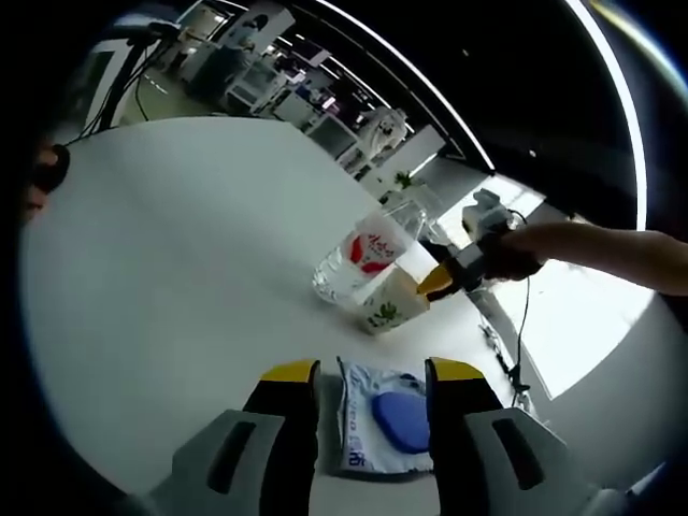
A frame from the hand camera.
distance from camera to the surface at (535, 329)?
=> 197 centimeters
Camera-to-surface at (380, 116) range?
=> 219 centimeters
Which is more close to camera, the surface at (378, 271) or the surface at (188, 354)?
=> the surface at (188, 354)
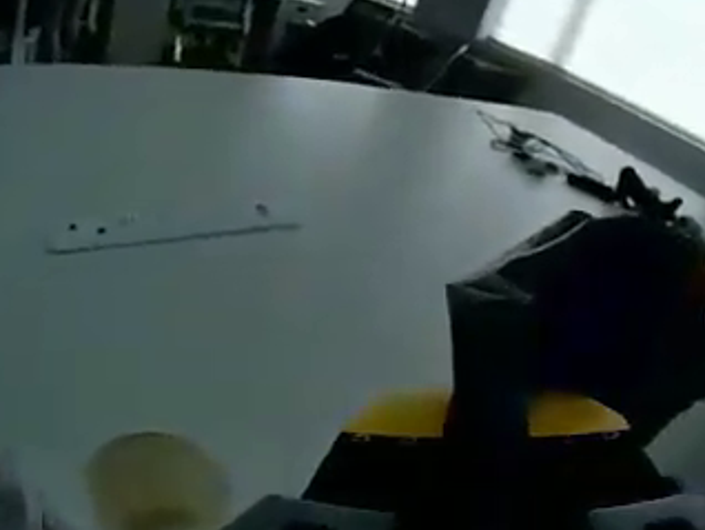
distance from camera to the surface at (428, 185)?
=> 75 centimeters
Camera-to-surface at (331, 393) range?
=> 36 centimeters
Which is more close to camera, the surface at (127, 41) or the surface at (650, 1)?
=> the surface at (650, 1)
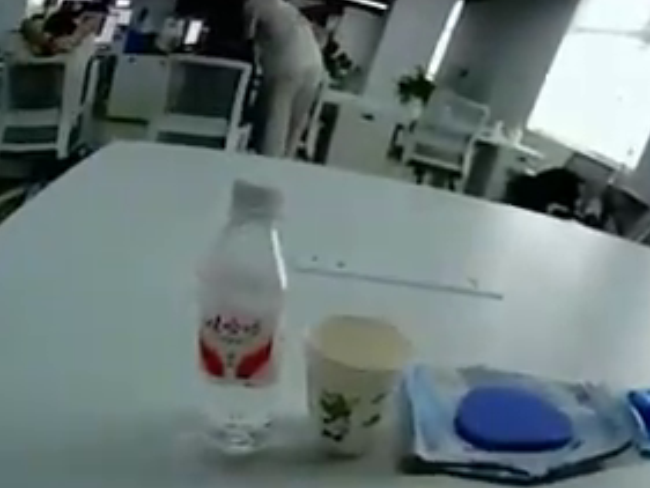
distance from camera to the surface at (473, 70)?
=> 549 centimeters
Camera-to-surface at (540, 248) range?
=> 93 centimeters
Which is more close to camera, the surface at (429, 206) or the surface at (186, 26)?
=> the surface at (429, 206)
